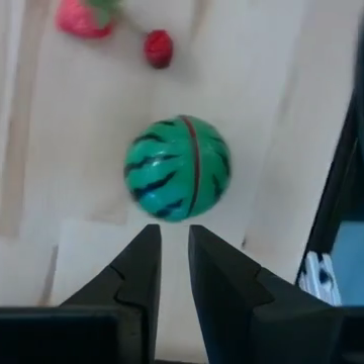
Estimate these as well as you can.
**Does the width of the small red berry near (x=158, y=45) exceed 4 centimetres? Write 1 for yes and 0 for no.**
0

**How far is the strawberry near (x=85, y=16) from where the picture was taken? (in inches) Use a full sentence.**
In this image, the depth of the strawberry near (x=85, y=16) is roughly 6.8 inches.

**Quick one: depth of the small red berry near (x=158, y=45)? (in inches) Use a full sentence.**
Seen from the camera, the small red berry near (x=158, y=45) lies at a depth of 7.5 inches.

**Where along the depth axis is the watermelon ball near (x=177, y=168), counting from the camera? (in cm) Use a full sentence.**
Measured from the camera, the watermelon ball near (x=177, y=168) is 16.5 centimetres away.

